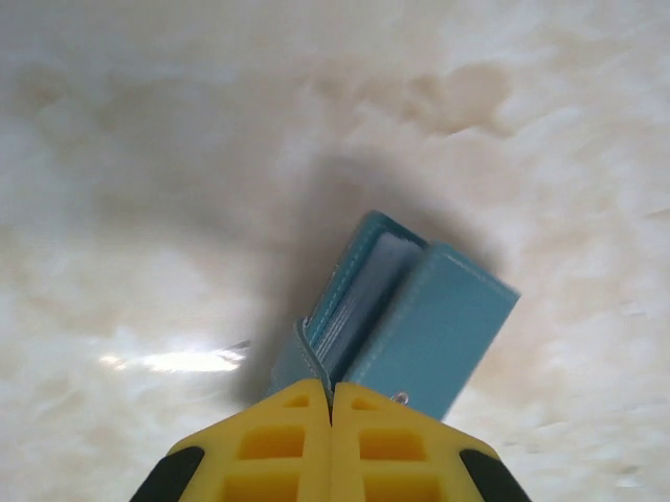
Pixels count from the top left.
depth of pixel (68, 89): 13.2 cm
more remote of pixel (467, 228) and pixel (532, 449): pixel (532, 449)
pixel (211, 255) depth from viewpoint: 15.2 cm
